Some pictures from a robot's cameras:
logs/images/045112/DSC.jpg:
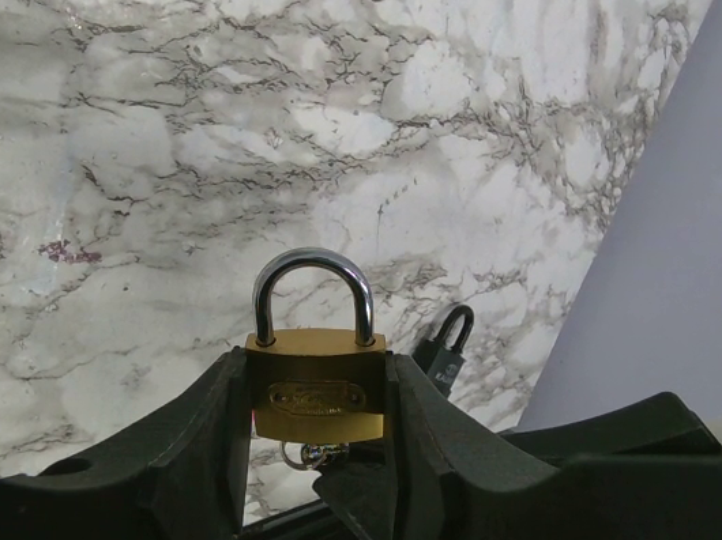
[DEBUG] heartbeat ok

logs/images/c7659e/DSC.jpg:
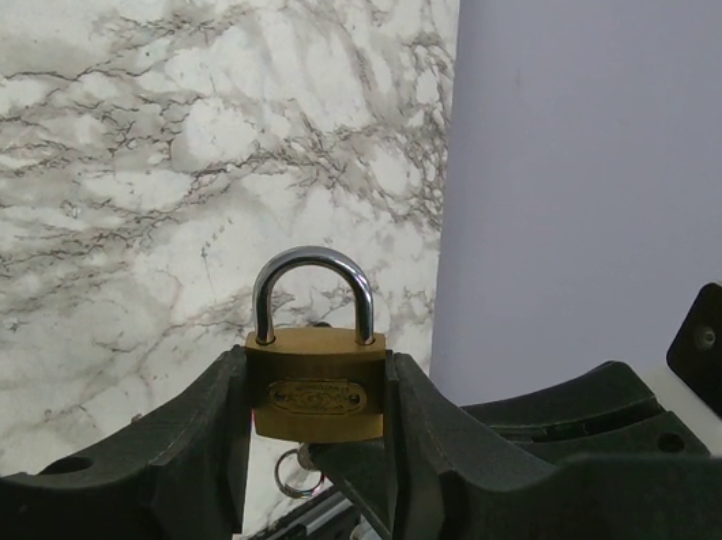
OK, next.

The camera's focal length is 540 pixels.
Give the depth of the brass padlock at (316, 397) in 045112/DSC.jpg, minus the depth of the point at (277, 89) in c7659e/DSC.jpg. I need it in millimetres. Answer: -286
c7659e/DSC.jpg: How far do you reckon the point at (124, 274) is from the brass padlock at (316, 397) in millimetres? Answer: 234
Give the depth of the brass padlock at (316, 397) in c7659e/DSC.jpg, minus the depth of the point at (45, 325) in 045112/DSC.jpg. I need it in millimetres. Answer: -92
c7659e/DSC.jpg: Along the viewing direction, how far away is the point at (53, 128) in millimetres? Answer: 281
